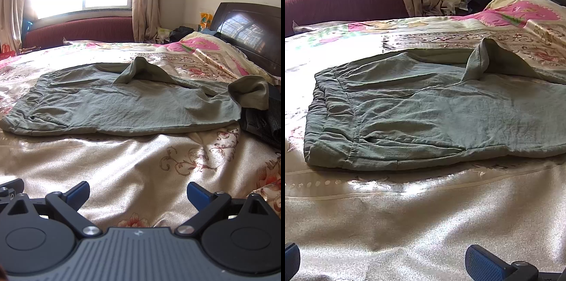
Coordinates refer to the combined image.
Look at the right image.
z offset the floral bedspread at [367, 223] from the point at [325, 268] ... 1.5 inches
Euclidean the floral bedspread at [367, 223]–the point at [361, 116] ... 6.8 inches
the point at [479, 104] camera range ... 14.6 inches
the point at [361, 116] vs the maroon sofa at [319, 14] nearer ... the point at [361, 116]
nearest to cam (the point at [399, 34]|the point at [372, 16]) ... the point at [399, 34]
the point at [444, 260] distance to camera ... 6.5 inches
the point at [349, 272] camera range ... 6.1 inches
